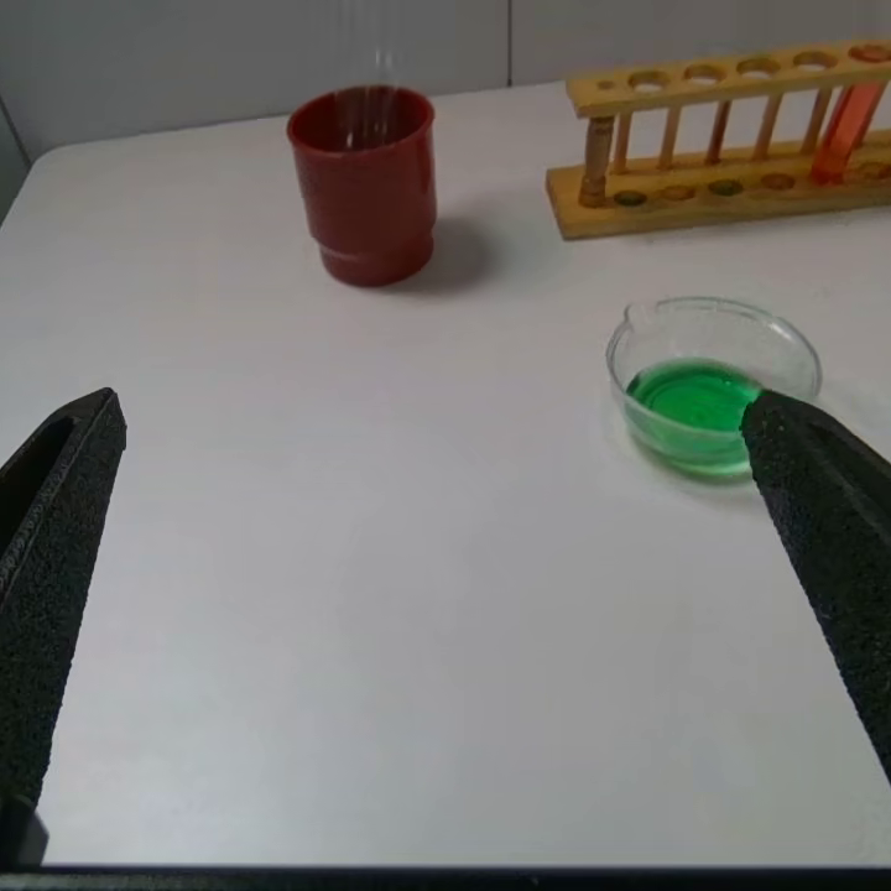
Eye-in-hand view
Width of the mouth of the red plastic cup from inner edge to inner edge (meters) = 0.08 m
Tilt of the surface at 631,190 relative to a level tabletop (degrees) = 4 degrees
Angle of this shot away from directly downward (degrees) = 41 degrees
